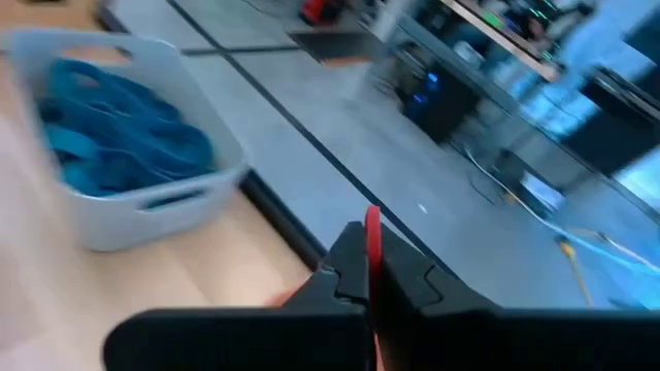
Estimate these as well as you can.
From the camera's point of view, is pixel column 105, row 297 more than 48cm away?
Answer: No.
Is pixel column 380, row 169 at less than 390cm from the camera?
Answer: Yes.
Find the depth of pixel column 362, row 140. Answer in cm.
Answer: 221.2cm.
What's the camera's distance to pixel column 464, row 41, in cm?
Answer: 268.7cm from the camera.
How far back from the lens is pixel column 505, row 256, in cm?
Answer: I'd estimate 211.0cm.
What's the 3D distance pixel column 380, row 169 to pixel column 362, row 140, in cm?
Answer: Estimated: 24.9cm.
